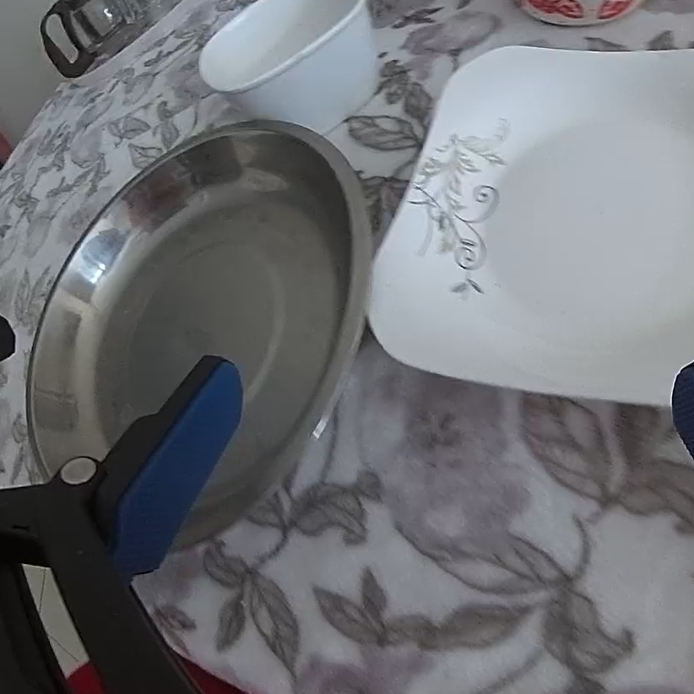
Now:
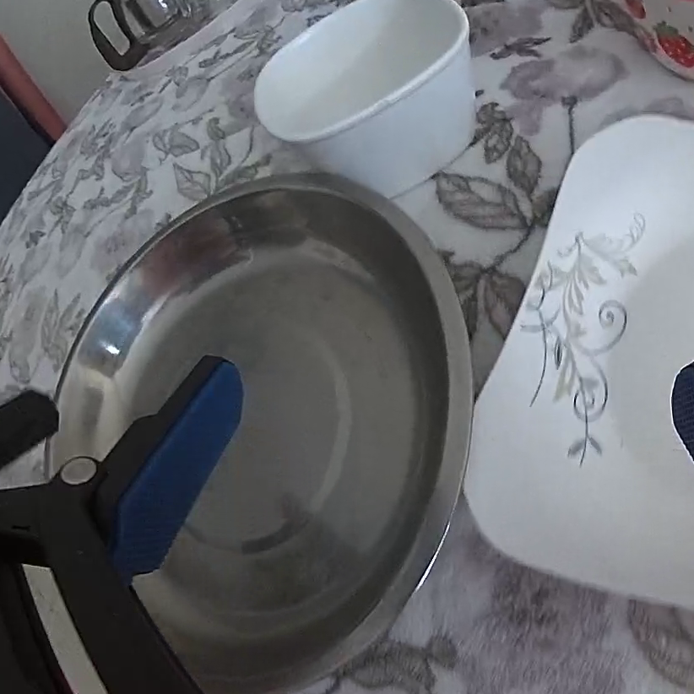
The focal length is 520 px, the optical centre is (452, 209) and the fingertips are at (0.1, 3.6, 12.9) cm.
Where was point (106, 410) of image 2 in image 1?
[84, 330]
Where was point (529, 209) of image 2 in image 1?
[421, 132]
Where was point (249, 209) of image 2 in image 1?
[200, 156]
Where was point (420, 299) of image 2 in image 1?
[336, 204]
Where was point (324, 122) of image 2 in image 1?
[256, 75]
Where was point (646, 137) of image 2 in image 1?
[507, 61]
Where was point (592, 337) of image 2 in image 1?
[469, 210]
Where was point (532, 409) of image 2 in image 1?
[419, 259]
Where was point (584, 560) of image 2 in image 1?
[473, 365]
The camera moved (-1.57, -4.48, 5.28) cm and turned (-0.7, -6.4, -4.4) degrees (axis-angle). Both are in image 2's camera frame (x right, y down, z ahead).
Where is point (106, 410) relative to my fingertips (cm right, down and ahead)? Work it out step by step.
Match in image 1: (84, 330)
Lens distortion: too large to triangulate
Depth by eye ≈ 22.0 cm
Right of the camera ≈ -18.7 cm
Down from the camera ≈ 10.9 cm
Offset = (right, down, depth) − fingertips = (-18.7, 10.9, 22.0) − (0.1, 3.6, 12.9) = (-18.8, 7.3, 9.1) cm
Is that point where the fingertips would close? no
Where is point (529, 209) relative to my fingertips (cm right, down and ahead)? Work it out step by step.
Match in image 1: (421, 132)
Lens distortion: small
Corrected for the turn = (421, 132) rotated by (0.7, 6.4, 4.4) degrees = (485, 126)
Parallax in y = 126 − 209 = -83 px
Pixels from centre = 126 − 209 = -83 px
Depth = (focal length × move down − pixels from centre × move ahead) ÷ parallax = (520 × (-4.48) − (-83) × 5.28) ÷ (-83) = (-2329.6 − (-438.24)) ÷ (-83) = -1891.36 ÷ (-83) = 22.8 cm
Right of the camera = (x − centre x) × depth ÷ focal length = (529 − 452) × 22.8 ÷ 520 = 3.4 cm
Down from the camera = (y − centre y) × depth ÷ focal length = (209 − 209) × 22.8 ÷ 520 = 0.0 cm
Offset = (right, down, depth) − fingertips = (3.4, 0.0, 22.8) − (0.1, 3.6, 12.9) = (3.3, -3.6, 9.9) cm
Is that point where the fingertips would close? no
